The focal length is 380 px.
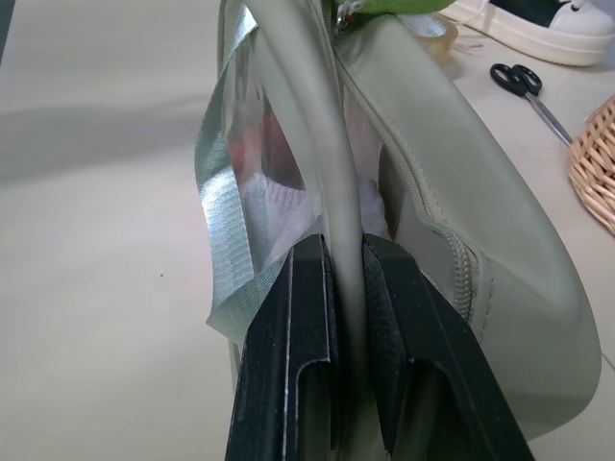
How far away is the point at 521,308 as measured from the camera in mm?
83

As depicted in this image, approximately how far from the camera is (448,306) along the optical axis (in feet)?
0.21

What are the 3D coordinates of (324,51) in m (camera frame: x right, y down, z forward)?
(0.005, -0.047, 0.102)

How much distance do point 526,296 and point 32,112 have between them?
37.5cm

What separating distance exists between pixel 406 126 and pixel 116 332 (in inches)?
7.31

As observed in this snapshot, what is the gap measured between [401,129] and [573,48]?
0.53 meters

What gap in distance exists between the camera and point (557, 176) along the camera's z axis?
364mm

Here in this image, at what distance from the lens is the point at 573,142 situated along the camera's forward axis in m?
0.37

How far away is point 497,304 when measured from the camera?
0.08 meters

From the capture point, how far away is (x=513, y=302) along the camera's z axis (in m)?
0.08

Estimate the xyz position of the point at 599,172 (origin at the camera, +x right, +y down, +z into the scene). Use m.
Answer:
(0.249, -0.047, 0.321)

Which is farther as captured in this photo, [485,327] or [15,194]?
[15,194]

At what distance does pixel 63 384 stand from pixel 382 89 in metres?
0.20

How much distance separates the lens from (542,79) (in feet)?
1.59

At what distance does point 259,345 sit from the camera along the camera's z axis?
6.2cm

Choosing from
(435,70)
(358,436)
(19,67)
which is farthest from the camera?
(19,67)

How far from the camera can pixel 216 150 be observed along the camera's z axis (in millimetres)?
191

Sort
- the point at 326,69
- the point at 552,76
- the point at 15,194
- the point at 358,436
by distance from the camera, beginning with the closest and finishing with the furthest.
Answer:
1. the point at 358,436
2. the point at 326,69
3. the point at 15,194
4. the point at 552,76

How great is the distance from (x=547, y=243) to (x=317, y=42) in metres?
0.08

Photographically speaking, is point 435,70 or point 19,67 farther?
point 19,67

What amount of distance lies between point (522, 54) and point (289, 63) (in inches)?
21.79

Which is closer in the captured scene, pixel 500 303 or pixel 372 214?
pixel 500 303

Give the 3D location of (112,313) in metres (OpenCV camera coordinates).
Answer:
(-0.110, 0.049, 0.214)
